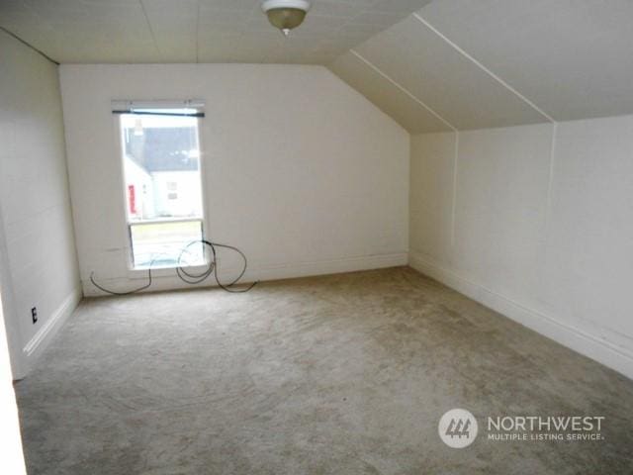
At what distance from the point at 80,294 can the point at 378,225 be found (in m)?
3.30

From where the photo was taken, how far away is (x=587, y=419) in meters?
2.34

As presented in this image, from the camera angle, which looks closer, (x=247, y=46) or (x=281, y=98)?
(x=247, y=46)

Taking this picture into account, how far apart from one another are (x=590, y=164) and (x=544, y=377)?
4.63 ft

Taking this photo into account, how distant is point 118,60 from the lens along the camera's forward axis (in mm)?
4180

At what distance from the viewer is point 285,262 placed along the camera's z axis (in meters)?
5.08

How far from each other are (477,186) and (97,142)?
365 centimetres

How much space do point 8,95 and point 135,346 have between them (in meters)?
1.96

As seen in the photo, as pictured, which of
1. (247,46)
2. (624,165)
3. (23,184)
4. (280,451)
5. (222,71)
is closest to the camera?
(280,451)

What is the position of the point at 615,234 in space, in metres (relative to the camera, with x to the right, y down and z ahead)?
(1.87, -0.02, 2.79)

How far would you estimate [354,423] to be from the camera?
237 centimetres

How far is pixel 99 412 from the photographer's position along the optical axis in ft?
8.27

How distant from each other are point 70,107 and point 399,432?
13.4ft

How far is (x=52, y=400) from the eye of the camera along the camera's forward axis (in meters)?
2.65

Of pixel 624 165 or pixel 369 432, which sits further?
pixel 624 165

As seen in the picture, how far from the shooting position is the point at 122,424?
241 cm

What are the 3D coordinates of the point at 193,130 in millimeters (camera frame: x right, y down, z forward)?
(-1279, -1114, 4645)

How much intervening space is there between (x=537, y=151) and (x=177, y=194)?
3416 mm

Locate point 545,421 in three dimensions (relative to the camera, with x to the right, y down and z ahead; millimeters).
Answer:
(1197, 959, 2338)

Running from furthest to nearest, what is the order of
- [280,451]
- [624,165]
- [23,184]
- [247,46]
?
[247,46]
[23,184]
[624,165]
[280,451]

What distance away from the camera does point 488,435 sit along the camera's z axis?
7.35 feet

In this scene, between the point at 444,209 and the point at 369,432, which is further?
the point at 444,209

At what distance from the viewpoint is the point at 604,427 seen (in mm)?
2277
